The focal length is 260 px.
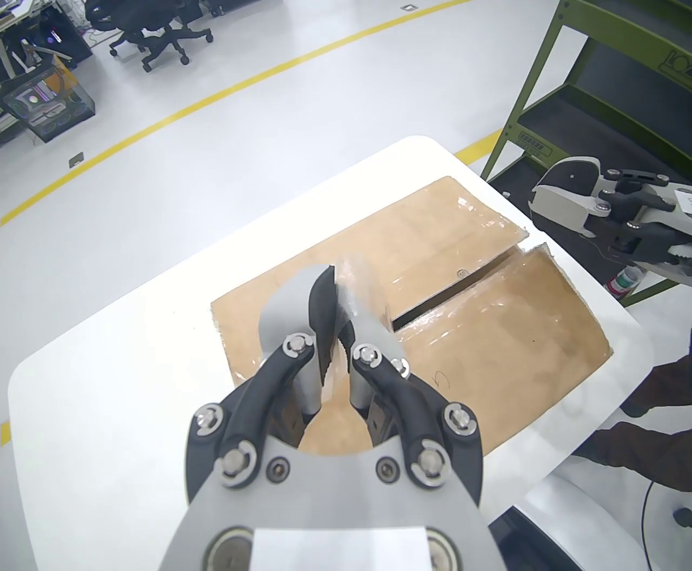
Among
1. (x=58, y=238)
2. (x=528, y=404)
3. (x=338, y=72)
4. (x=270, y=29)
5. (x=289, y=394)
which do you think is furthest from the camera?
(x=270, y=29)

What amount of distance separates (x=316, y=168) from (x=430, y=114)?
30.25 inches

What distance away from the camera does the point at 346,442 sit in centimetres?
21.1

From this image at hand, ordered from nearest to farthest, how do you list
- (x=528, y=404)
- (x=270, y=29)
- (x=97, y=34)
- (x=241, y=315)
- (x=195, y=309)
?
(x=528, y=404), (x=241, y=315), (x=195, y=309), (x=270, y=29), (x=97, y=34)

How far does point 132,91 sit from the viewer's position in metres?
1.863

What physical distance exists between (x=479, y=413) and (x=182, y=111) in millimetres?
2304

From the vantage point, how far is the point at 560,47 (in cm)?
163.3

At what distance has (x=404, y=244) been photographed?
27.6cm

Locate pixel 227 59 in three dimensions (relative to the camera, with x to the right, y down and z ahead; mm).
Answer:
(-850, -1780, 1904)

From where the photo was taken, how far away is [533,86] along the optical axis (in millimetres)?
655

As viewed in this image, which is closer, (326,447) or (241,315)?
(326,447)

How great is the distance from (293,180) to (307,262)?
1215 mm

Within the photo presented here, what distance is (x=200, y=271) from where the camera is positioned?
0.478m

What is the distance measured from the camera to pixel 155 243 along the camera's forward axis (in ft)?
4.154

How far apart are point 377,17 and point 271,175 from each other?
1872mm

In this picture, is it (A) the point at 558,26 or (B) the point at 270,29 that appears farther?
(B) the point at 270,29

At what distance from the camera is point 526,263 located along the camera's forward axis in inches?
9.71

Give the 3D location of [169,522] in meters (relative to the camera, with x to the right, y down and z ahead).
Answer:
(-0.232, 0.327, 0.329)

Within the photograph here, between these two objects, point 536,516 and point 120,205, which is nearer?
point 536,516

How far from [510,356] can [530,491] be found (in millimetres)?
584

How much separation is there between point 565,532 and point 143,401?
0.879m

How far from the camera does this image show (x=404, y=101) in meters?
1.534

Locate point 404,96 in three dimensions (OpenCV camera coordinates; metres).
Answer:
(0.425, -1.187, 1.555)
